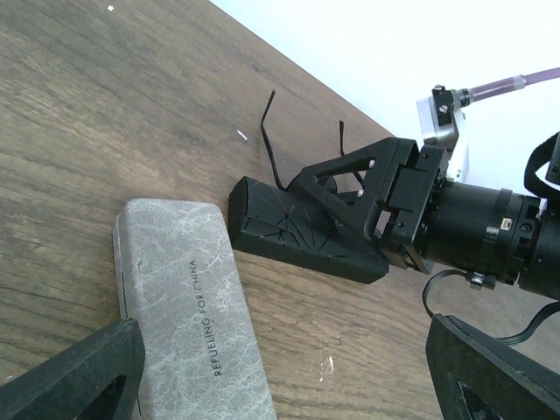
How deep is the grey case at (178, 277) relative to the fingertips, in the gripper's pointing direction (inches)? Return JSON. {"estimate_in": 3.6}
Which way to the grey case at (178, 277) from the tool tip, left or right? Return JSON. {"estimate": "left"}
